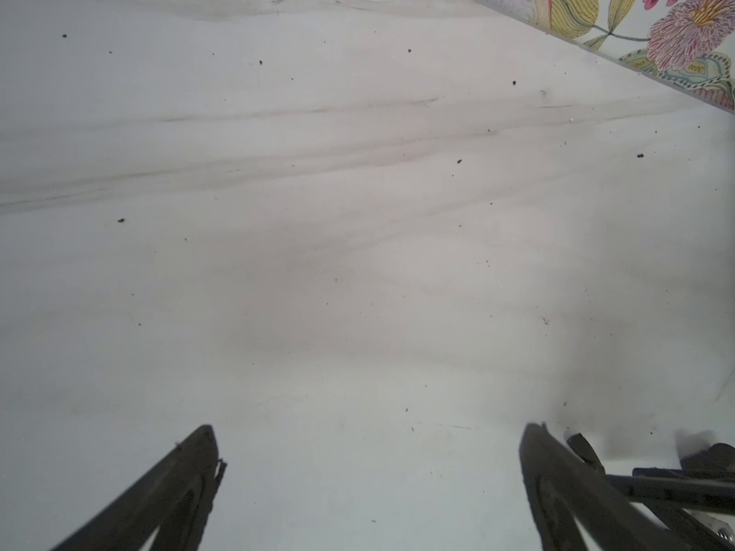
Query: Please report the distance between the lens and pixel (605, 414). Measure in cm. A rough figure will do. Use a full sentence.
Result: The z-distance from the camera to pixel (605, 414) is 21 cm.
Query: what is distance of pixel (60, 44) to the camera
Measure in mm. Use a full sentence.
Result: Pixel (60, 44) lies at roughly 177 mm from the camera.
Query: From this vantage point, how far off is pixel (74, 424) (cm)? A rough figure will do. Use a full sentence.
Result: The estimated depth of pixel (74, 424) from the camera is 14 cm.
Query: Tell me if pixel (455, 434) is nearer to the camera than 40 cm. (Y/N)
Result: Y
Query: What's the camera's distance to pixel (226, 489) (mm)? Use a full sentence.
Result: Along the camera's viewing axis, pixel (226, 489) is 149 mm out.
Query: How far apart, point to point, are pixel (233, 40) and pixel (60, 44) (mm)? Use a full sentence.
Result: The vector from pixel (233, 40) to pixel (60, 44) has a length of 95 mm.
